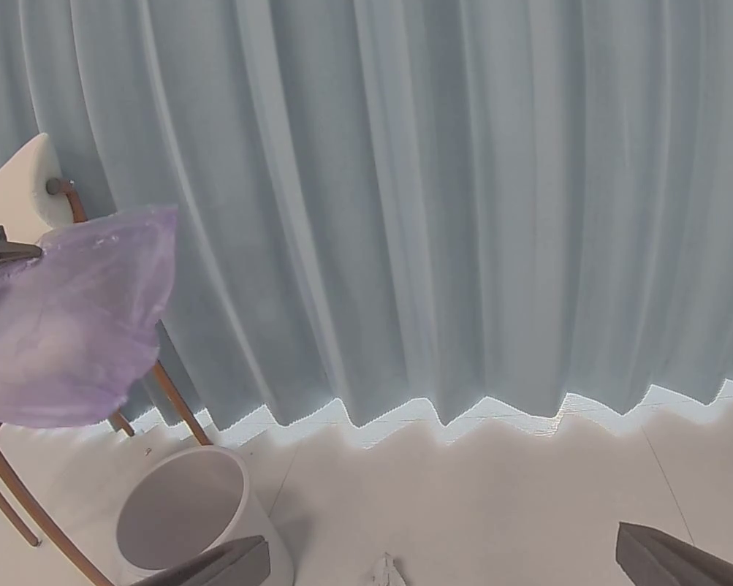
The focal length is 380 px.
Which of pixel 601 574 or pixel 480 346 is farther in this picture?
pixel 480 346

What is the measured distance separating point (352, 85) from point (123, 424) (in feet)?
3.65

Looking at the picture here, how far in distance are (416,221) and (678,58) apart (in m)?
0.50

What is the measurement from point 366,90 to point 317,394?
0.67 m

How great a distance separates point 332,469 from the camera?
0.78 m

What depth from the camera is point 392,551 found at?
562 mm

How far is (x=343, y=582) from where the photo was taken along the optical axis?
0.53 metres

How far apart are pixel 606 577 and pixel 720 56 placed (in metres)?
0.87

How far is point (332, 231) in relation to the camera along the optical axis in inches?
27.30

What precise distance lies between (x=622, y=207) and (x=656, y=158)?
4.02 inches

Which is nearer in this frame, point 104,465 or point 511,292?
point 511,292

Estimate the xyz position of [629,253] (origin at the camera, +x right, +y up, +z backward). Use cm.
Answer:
(45.5, 8.5, -56.5)

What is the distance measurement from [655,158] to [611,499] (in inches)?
24.13

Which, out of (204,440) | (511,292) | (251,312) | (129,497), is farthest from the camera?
(204,440)

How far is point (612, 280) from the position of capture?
0.59m

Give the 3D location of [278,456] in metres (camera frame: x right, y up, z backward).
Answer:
(-0.222, -0.381, -0.858)

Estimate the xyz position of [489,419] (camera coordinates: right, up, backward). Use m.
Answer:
(0.281, -0.292, -0.810)

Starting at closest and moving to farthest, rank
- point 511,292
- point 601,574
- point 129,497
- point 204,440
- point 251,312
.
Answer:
point 601,574 < point 129,497 < point 511,292 < point 251,312 < point 204,440

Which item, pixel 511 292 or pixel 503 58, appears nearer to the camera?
pixel 503 58

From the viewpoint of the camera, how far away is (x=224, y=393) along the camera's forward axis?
0.94 meters

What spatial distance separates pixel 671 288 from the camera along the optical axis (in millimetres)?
569

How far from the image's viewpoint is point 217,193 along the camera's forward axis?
0.71 meters

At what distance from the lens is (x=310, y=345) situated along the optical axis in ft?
2.88
